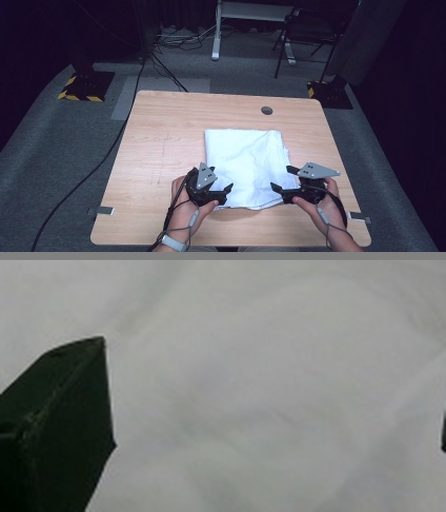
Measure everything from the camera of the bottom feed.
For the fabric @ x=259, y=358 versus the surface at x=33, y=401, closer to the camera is the surface at x=33, y=401.
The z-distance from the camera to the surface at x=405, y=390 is 7in.
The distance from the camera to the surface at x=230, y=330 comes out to 8in.
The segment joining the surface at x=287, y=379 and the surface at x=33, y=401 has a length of 5in.
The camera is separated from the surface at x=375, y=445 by 7in.
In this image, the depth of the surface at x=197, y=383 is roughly 7in.
